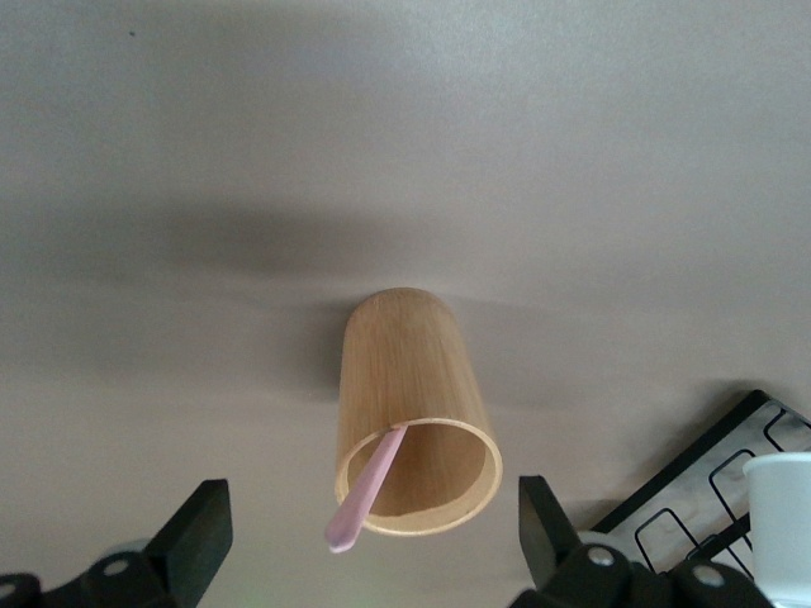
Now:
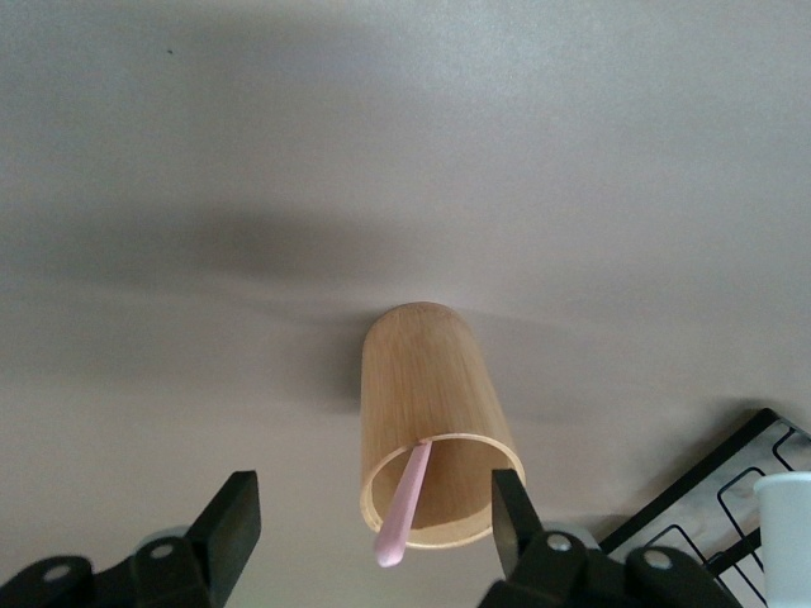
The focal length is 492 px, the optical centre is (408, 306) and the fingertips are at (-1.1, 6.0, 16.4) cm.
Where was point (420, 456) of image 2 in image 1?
[390, 442]
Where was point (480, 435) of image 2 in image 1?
[454, 419]
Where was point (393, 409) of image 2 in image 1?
[367, 395]
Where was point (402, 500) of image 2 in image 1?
[360, 487]
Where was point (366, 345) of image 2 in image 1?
[347, 332]
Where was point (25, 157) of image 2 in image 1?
[6, 148]
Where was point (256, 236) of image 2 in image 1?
[239, 226]
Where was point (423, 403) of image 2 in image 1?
[398, 388]
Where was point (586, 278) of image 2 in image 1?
[573, 263]
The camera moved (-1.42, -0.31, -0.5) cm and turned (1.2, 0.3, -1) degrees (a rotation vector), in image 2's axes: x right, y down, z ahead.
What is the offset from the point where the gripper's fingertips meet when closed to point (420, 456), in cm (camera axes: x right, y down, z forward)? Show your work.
Match in image 1: (390, 442)
Lens distortion: small
Without the rotation = (390, 442) rotated by (-1.2, -0.3, 1) degrees = (385, 453)
Shift in x = 385 − 420 = -35 px
Pixels from centre = 385 − 408 = -23 px
Depth = (focal length × move right − pixels from centre × move ahead) ÷ shift = (492 × (-1.42) − (-23) × (-0.5)) ÷ (-35) = (-698.64 − 11.5) ÷ (-35) = -710.14 ÷ (-35) = 20.3 cm
Right of the camera = (x − centre x) × depth ÷ focal length = (420 − 408) × 20.3 ÷ 492 = 0.5 cm
Down from the camera = (y − centre y) × depth ÷ focal length = (456 − 306) × 20.3 ÷ 492 = 6.2 cm
Offset = (right, down, depth) − fingertips = (0.5, 6.2, 20.3) − (-1.1, 6.0, 16.4) = (1.6, 0.2, 3.9) cm
Would closing now pinch that exact spot? no
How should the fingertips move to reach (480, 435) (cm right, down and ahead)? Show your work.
Match in image 1: (454, 419)
Lens distortion: small
Without the rotation = (454, 419) rotated by (-1.2, -0.3, 1) degrees = (450, 431)
Shift in x = 450 − 480 = -30 px
Pixels from centre = 450 − 408 = 42 px
Depth = (focal length × move right − pixels from centre × move ahead) ÷ shift = (492 × (-1.42) − 42 × (-0.5)) ÷ (-30) = (-698.64 − (-21)) ÷ (-30) = -677.64 ÷ (-30) = 22.6 cm
Right of the camera = (x − centre x) × depth ÷ focal length = (480 − 408) × 22.6 ÷ 492 = 3.3 cm
Down from the camera = (y − centre y) × depth ÷ focal length = (435 − 306) × 22.6 ÷ 492 = 5.9 cm
Offset = (right, down, depth) − fingertips = (3.3, 5.9, 22.6) − (-1.1, 6.0, 16.4) = (4.4, -0.1, 6.2) cm
Would closing now pinch that exact spot? no
